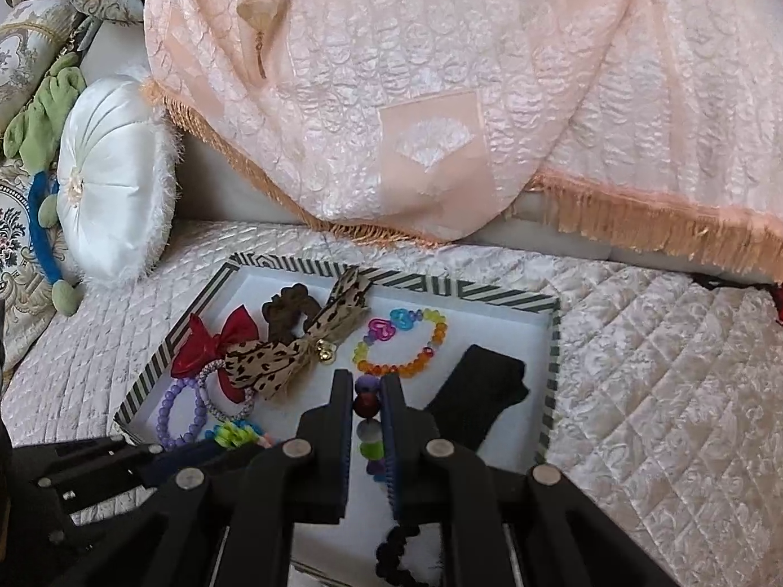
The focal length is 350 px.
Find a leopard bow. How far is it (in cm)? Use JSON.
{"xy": [261, 365], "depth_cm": 25.3}
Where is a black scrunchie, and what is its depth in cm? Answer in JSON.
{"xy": [390, 554], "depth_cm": 16.1}
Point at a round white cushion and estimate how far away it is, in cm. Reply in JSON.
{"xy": [117, 144], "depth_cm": 36.8}
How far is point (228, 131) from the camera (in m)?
0.386
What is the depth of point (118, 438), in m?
0.135
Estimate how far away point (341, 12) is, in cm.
26.9
